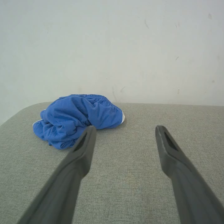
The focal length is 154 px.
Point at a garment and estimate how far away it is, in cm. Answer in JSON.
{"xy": [77, 118], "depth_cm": 29.5}
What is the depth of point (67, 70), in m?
0.595
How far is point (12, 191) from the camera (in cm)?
23.5
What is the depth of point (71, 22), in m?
0.504
